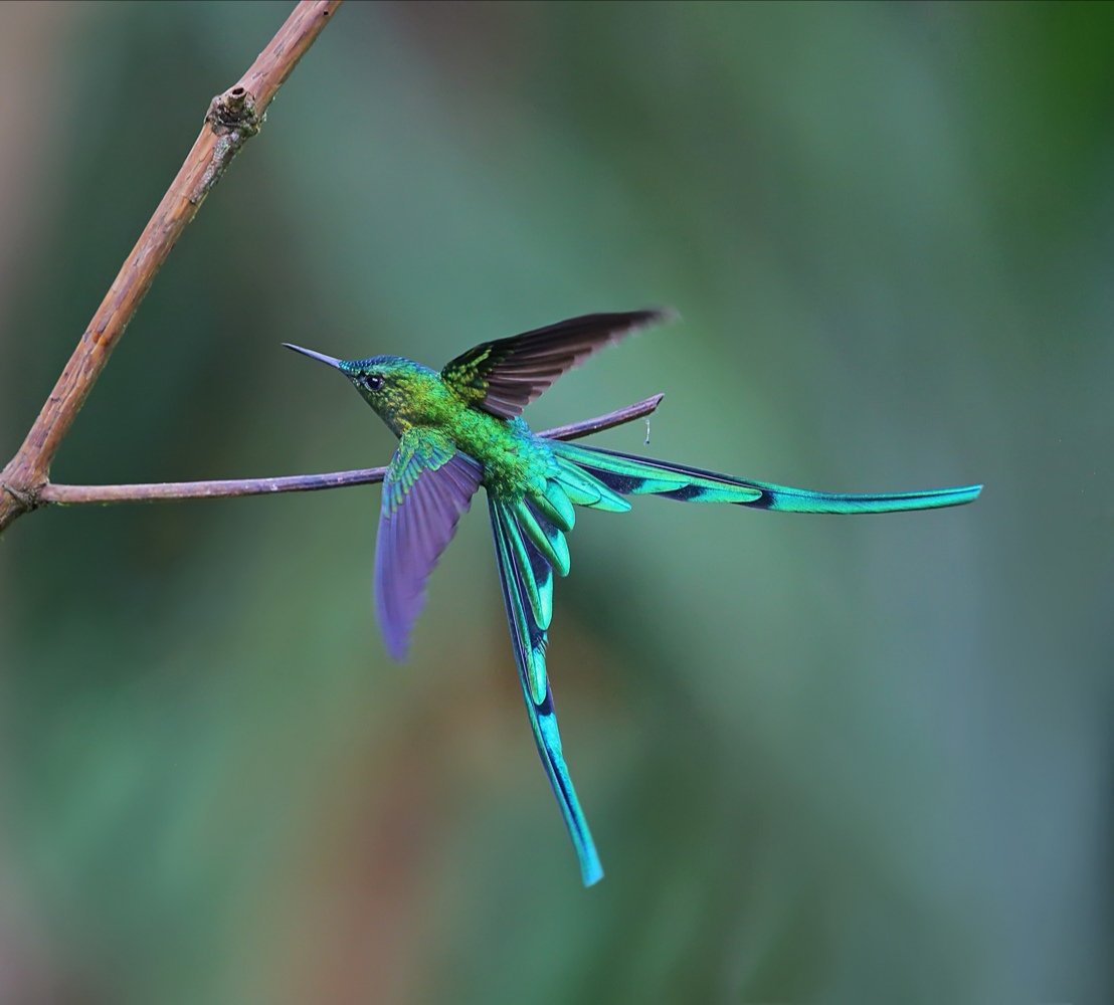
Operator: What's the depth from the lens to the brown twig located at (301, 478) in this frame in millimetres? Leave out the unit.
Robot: 390
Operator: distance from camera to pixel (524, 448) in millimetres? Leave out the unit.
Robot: 416
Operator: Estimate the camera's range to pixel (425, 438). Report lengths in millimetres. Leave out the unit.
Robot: 410
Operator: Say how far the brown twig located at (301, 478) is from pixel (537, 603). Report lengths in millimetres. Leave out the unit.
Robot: 66
